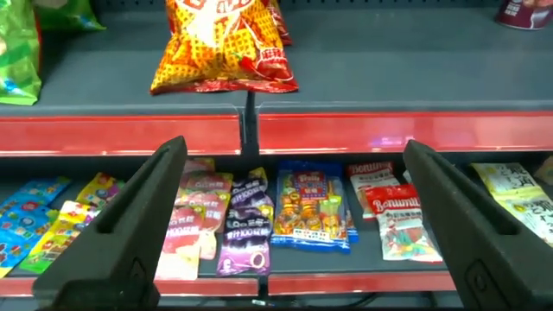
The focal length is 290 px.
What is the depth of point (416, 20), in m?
0.385
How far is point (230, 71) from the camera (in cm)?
24.4
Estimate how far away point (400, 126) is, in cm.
23.9
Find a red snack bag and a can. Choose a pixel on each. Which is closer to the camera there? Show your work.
Red snack bag: at (394, 203), depth ≈ 54.1 cm
Can: at (521, 15), depth ≈ 35.3 cm
Depths: 35.3 < 54.1
Answer: can
